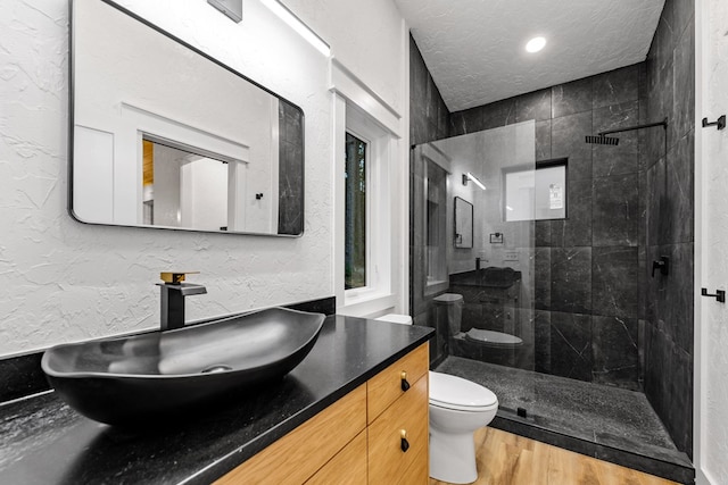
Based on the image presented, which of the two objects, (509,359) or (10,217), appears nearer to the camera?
(10,217)

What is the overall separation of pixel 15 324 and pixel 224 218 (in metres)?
0.56

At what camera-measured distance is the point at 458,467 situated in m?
1.60

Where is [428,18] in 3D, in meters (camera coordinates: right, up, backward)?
(0.47, 1.65, -2.29)

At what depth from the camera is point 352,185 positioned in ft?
7.00

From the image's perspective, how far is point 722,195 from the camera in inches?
52.2

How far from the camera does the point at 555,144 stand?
288cm

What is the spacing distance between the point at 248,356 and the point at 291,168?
0.82 meters

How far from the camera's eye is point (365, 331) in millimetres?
1191

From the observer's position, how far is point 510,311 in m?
2.45

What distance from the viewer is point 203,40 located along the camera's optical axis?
1.04 m

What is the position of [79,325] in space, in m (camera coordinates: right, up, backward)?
(-0.69, -0.20, -0.76)

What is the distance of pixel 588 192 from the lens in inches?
108

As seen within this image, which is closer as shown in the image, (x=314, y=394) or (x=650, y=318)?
(x=314, y=394)

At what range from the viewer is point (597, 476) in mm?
1638

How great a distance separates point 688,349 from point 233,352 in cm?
220

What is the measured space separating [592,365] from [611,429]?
0.85 metres

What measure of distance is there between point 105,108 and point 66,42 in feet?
0.51

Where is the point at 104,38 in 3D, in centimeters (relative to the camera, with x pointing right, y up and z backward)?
(-67, 53, -80)

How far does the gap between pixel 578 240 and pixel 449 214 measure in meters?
1.21

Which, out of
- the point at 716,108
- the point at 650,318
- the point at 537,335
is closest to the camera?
the point at 716,108

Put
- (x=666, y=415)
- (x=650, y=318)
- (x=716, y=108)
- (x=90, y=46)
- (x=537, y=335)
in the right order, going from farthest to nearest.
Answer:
1. (x=537, y=335)
2. (x=650, y=318)
3. (x=666, y=415)
4. (x=716, y=108)
5. (x=90, y=46)

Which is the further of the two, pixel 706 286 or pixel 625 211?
pixel 625 211
